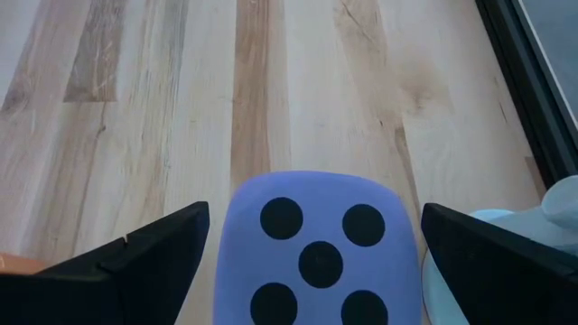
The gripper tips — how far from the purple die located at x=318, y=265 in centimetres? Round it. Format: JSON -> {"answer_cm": 2}
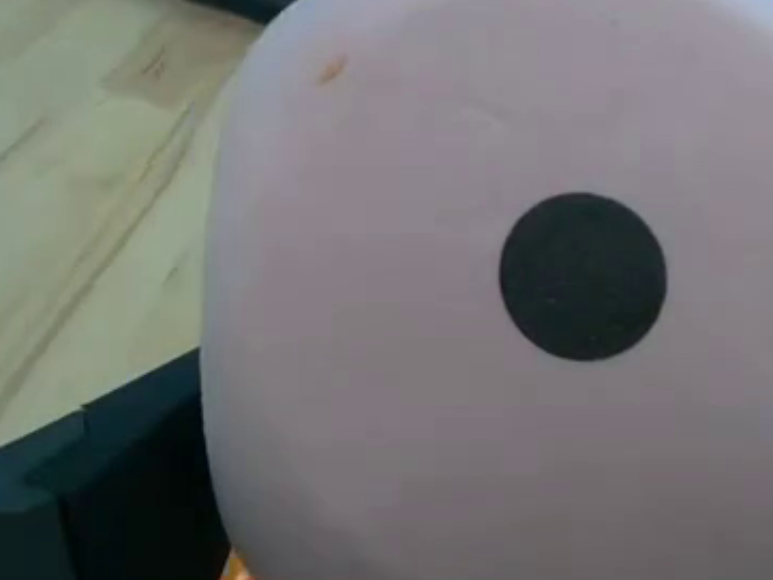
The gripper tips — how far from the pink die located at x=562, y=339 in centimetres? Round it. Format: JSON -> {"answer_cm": 5}
